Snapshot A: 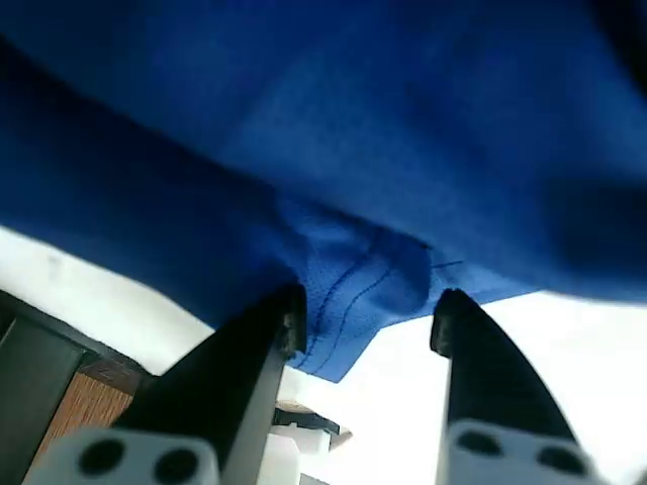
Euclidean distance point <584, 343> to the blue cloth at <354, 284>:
8.3 cm
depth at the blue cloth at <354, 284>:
14.3 cm
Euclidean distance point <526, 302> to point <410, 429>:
12.2 cm
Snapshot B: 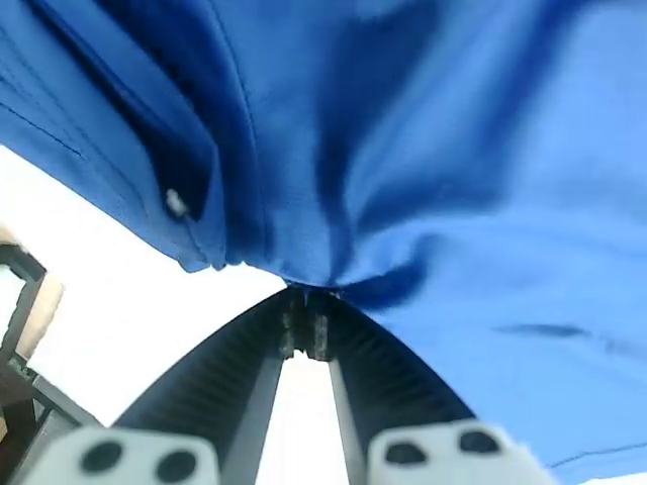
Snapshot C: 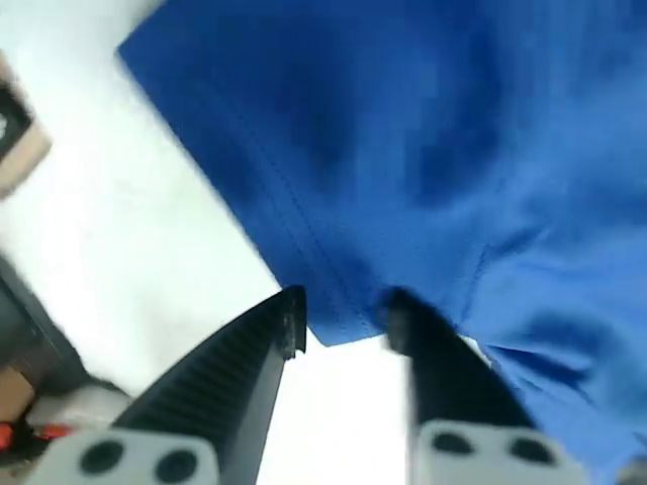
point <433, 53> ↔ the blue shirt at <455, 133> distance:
2.4 cm
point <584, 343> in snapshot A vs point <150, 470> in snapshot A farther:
Point <584, 343> in snapshot A
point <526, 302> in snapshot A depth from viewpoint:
14.3 cm
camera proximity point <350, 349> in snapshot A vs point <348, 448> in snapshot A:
Point <350, 349> in snapshot A
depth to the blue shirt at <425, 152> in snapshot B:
13.3 cm
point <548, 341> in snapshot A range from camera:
15.8 cm
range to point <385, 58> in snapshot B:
11.9 cm
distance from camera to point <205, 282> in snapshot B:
17.6 cm
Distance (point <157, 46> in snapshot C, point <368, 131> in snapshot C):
6.6 cm
